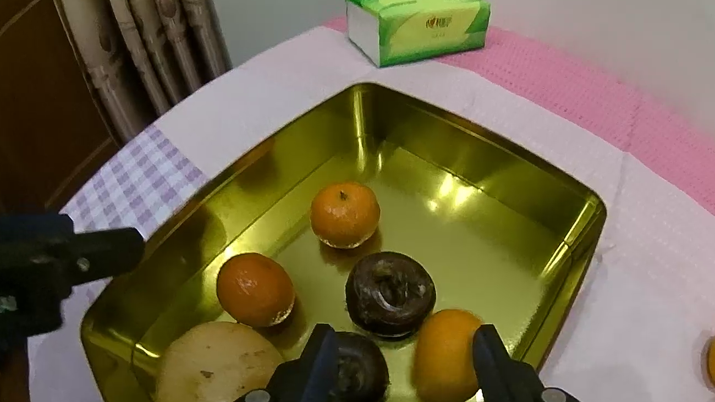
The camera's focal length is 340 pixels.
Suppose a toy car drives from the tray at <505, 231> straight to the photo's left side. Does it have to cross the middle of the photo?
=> yes
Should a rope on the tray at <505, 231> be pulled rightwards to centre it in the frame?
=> no
